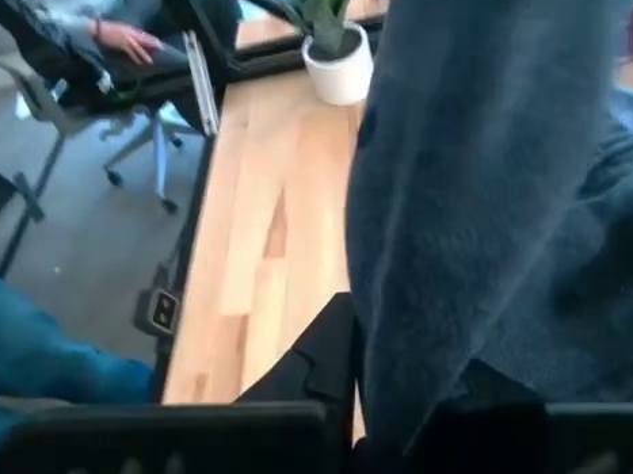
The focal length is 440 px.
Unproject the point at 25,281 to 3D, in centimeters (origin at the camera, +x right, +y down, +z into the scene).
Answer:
(-136.4, 20.6, 206.6)

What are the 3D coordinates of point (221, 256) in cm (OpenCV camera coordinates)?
(-12.7, 2.6, 59.3)

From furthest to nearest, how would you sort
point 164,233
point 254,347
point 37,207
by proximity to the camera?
point 37,207, point 164,233, point 254,347

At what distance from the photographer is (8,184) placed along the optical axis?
2.415 m

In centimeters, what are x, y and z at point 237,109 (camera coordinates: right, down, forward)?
(-13.3, -21.8, 75.0)

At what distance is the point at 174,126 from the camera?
214.3 cm

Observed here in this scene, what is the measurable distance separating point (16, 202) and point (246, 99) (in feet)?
7.365

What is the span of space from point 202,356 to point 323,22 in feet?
1.497

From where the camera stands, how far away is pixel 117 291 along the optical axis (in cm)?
184.9

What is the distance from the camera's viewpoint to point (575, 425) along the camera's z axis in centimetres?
3.5

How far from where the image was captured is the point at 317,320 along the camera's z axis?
88 millimetres

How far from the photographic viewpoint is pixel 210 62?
746 millimetres

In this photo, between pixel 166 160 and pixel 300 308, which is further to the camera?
pixel 166 160

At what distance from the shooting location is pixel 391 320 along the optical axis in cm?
7.6

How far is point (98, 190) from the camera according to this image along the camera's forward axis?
89.05 inches

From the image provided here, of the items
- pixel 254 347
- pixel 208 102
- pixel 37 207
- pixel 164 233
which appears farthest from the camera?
pixel 37 207

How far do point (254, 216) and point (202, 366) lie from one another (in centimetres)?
21.1

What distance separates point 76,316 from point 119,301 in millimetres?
209

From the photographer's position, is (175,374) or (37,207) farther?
(37,207)

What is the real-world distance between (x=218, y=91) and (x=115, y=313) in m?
1.328

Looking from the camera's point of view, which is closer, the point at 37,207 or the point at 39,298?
the point at 39,298

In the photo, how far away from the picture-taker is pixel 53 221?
2.246m

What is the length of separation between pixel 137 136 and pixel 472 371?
2.430m
